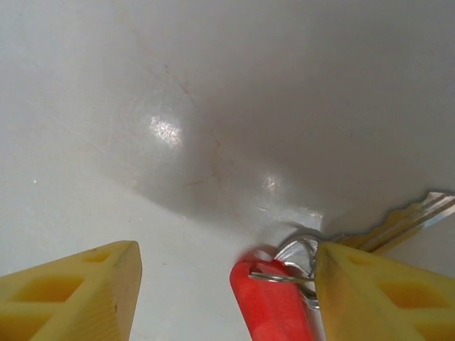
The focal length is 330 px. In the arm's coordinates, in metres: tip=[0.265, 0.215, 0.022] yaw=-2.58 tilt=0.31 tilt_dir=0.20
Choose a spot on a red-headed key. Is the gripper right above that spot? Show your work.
Red-headed key: pixel (271, 307)
Going straight down, the gripper lands at: (236, 238)
Gap right in the picture ≈ 0.012 m
Gap up in the picture ≈ -0.020 m
Picture right, in the arm's axes = (cos(yaw), sin(yaw)) = (cos(-2.58), sin(-2.58)) = (-0.846, -0.533)
Picture up, in the arm's axes = (-sin(yaw), cos(yaw)) = (0.533, -0.846)
Move = gap right * picture right + gap up * picture up = 0.012 * (-0.846, -0.533) + (-0.020) * (0.533, -0.846) = (-0.021, 0.011) m
Goal = tip + move = (0.265, 0.215) + (-0.021, 0.011) = (0.244, 0.226) m
Length of the move = sqrt((-0.021)^2 + 0.011^2) = 0.024 m
Lined up (within 0.02 m)? 0.024 >= 0.02, so no
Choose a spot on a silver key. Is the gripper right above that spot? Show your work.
Silver key: pixel (406, 218)
Going straight down, the gripper lands at: (236, 238)
Gap right in the picture ≈ 0.044 m
Gap up in the picture ≈ 0.017 m
Picture right, in the arm's axes = (cos(yaw), sin(yaw)) = (cos(-2.58), sin(-2.58)) = (-0.846, -0.533)
Picture up, in the arm's axes = (-sin(yaw), cos(yaw)) = (0.533, -0.846)
Move = gap right * picture right + gap up * picture up = 0.044 * (-0.846, -0.533) + 0.017 * (0.533, -0.846) = (-0.028, -0.038) m
Goal = tip + move = (0.265, 0.215) + (-0.028, -0.038) = (0.237, 0.177) m
Length of the move = sqrt((-0.028)^2 + (-0.038)^2) = 0.047 m
Lined up (within 0.02 m)? 0.047 >= 0.02, so no
